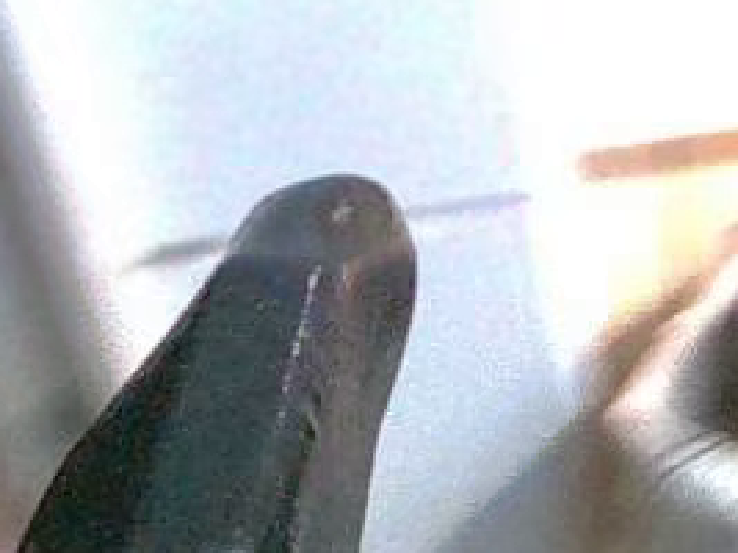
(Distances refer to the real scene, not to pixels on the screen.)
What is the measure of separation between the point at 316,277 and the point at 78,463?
20 mm

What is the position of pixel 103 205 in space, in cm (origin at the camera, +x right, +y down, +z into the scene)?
(-7.2, -2.0, 31.6)

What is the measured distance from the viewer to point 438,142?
0.30 metres

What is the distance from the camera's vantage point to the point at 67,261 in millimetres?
326

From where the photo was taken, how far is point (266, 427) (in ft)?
0.22

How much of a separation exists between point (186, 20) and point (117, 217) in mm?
62

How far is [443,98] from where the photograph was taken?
289 mm

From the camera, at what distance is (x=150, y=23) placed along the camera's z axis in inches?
11.23

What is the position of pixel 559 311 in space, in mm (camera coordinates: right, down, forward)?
(54, 10, 317)

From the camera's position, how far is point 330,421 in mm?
72

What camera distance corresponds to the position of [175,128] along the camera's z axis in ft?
0.99

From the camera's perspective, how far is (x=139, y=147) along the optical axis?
30.5cm

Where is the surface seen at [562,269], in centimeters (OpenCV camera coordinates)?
(5.4, -0.2, 31.1)

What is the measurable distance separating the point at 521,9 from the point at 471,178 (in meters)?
0.05

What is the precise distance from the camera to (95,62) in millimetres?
292
